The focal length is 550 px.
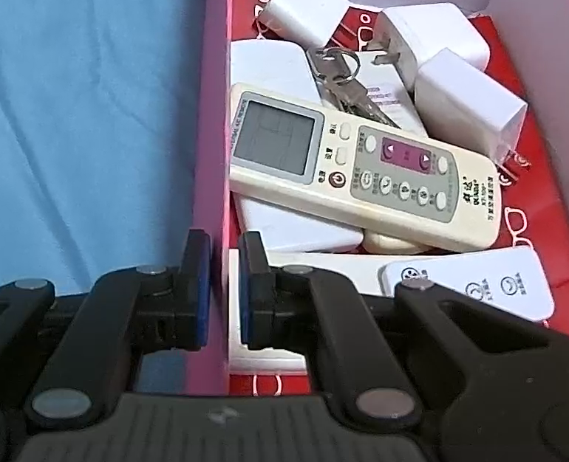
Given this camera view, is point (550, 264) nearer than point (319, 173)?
No

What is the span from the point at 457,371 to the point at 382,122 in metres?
0.220

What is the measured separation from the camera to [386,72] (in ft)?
0.984

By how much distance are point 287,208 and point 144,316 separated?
152 millimetres

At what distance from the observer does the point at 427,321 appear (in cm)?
8.6

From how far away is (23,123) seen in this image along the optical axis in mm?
251

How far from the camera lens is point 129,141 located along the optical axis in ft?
0.867

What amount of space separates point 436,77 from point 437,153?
1.74 inches

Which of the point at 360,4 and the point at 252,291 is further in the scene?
the point at 360,4

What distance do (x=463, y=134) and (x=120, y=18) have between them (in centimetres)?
20.2

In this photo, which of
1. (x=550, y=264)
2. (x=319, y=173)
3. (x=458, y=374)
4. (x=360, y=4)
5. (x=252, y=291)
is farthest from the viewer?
(x=360, y=4)

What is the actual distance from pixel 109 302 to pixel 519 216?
24.6 cm

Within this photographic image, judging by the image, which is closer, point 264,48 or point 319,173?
point 319,173

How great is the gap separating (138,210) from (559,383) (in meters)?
0.215

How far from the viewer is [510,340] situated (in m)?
0.081

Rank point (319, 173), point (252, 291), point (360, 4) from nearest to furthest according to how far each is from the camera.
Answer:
point (252, 291) → point (319, 173) → point (360, 4)

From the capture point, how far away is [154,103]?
0.276 m

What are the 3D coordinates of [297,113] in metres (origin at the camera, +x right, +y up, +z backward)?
(0.006, 0.054, -0.252)

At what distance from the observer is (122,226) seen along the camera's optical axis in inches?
9.71

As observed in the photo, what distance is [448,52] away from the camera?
0.279 metres

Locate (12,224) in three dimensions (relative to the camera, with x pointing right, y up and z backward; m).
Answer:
(-0.123, -0.001, -0.232)

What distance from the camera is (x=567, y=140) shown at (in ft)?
0.935

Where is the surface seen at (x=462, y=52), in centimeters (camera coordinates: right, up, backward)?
(10.4, 9.8, -29.4)
